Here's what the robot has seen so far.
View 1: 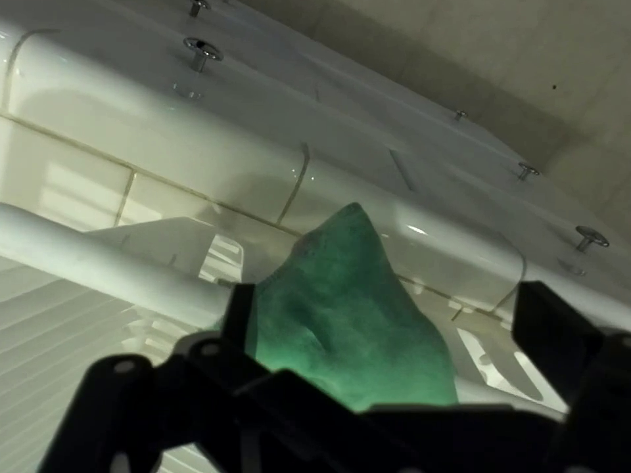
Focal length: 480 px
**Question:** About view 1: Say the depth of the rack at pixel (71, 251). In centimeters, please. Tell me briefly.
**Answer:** About 15.8 cm.

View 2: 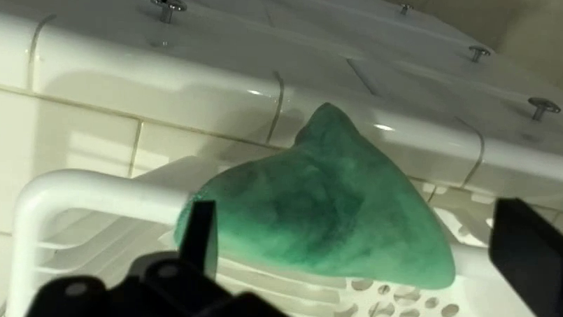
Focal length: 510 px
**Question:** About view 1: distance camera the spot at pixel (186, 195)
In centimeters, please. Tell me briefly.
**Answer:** About 27.6 cm from the camera.

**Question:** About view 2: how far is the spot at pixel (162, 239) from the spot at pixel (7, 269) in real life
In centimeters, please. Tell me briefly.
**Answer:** Close to 12.9 cm.

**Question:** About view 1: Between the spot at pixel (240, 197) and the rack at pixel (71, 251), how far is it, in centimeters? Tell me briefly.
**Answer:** approx 12.8 cm

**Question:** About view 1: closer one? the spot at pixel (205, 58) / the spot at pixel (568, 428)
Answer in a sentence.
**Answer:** The spot at pixel (568, 428) is nearer.

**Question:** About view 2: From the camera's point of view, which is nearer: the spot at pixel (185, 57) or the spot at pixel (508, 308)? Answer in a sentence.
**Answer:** That's the spot at pixel (185, 57).

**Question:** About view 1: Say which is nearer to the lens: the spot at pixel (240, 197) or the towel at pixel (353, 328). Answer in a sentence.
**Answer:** It looks like the towel at pixel (353, 328) is nearer.

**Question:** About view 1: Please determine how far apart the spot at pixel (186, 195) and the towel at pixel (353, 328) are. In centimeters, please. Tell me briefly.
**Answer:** Close to 14.4 cm.

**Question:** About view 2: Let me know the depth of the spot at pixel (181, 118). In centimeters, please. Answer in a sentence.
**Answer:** It's about 34.0 cm away.

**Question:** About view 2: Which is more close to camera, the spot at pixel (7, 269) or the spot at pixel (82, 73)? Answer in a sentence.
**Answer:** The spot at pixel (82, 73) is closer.

